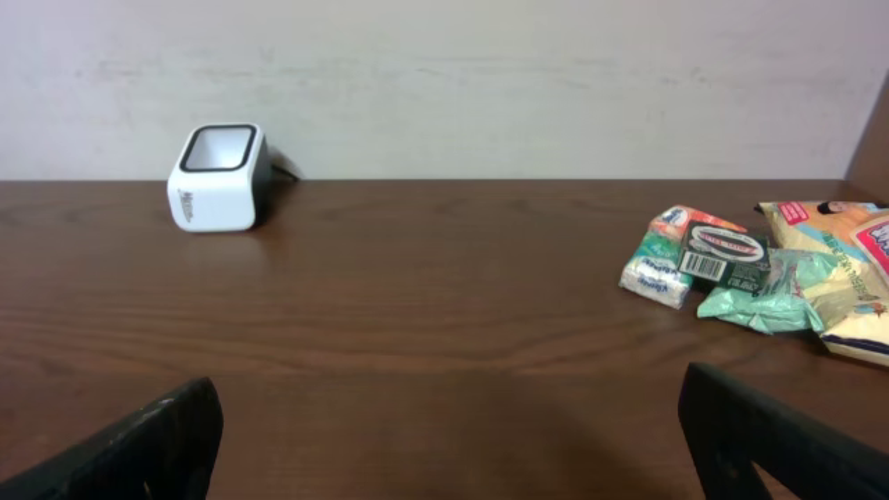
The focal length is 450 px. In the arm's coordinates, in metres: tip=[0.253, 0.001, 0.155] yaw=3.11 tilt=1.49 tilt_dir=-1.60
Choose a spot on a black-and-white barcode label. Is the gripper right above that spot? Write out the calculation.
Black-and-white barcode label: pixel (702, 265)
Where the gripper would land: below the image
Error right in the image ≈ 0.213 m
Error up in the image ≈ 0.252 m
Image right, in the arm's axes = (cos(yaw), sin(yaw)) = (cos(3.11), sin(3.11)) = (-1.000, 0.032)
Image up, in the arm's axes = (-sin(yaw), cos(yaw)) = (-0.032, -1.000)
Move = error right * image right + error up * image up = 0.213 * (-1.000, 0.032) + 0.252 * (-0.032, -1.000) = (-0.221, -0.245) m
New position = tip + move = (0.253, 0.001) + (-0.221, -0.245) = (0.032, -0.244) m
Distance to move = sqrt((-0.221)^2 + (-0.245)^2) = 0.330 m
Lined up (within 0.02 m)? 0.330 >= 0.02, so no
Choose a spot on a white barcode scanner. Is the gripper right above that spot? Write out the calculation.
White barcode scanner: pixel (220, 178)
Where the gripper would land: below the image
Error right in the image ≈ -0.232 m
Error up in the image ≈ 0.372 m
Image right, in the arm's axes = (cos(yaw), sin(yaw)) = (cos(3.11), sin(3.11)) = (-1.000, 0.032)
Image up, in the arm's axes = (-sin(yaw), cos(yaw)) = (-0.032, -1.000)
Move = error right * image right + error up * image up = -0.232 * (-1.000, 0.032) + 0.372 * (-0.032, -1.000) = (0.220, -0.379) m
New position = tip + move = (0.253, 0.001) + (0.220, -0.379) = (0.473, -0.378) m
Distance to move = sqrt(0.220^2 + (-0.379)^2) = 0.438 m
Lined up (within 0.02 m)? 0.438 >= 0.02, so no
